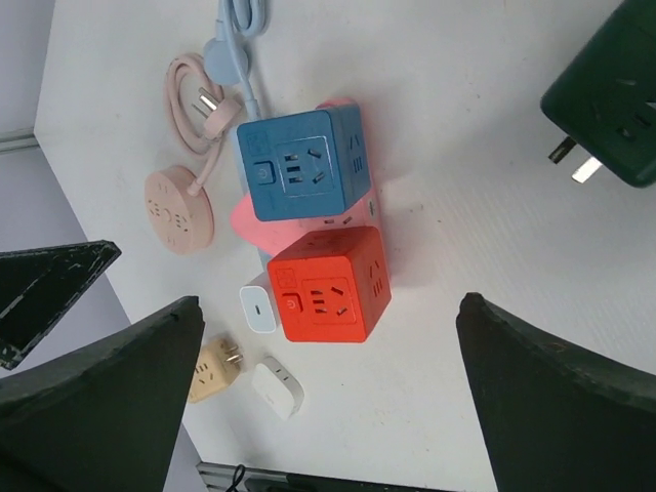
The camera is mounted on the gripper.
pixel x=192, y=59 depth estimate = 0.42 meters
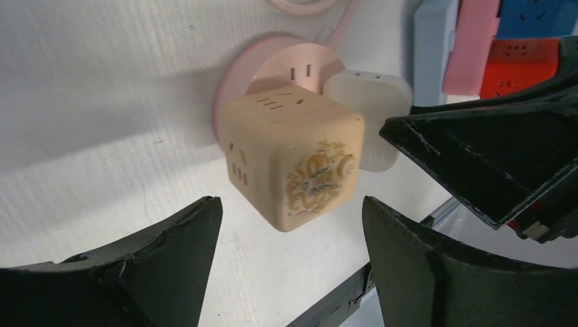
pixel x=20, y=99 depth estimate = 0.13 meters
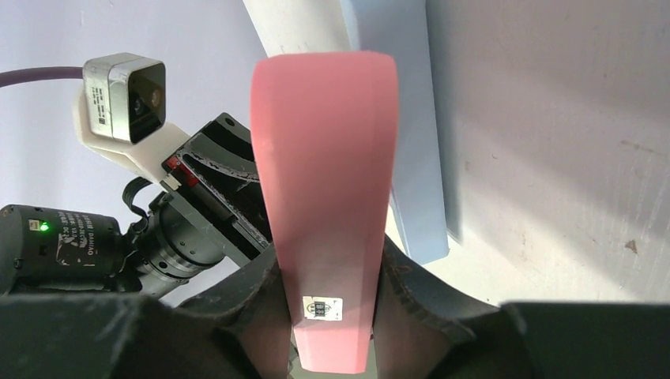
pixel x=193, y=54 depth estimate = 0.60 meters
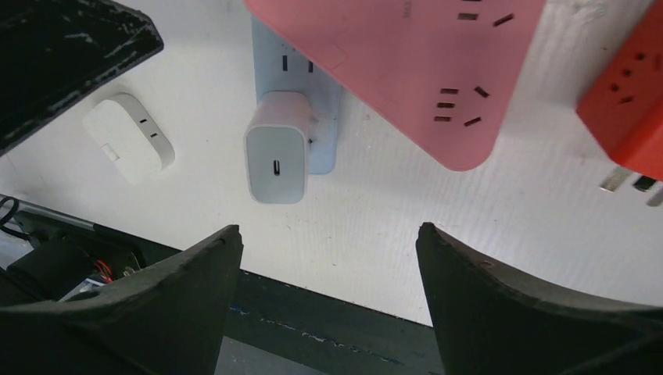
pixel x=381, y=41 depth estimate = 0.13 meters
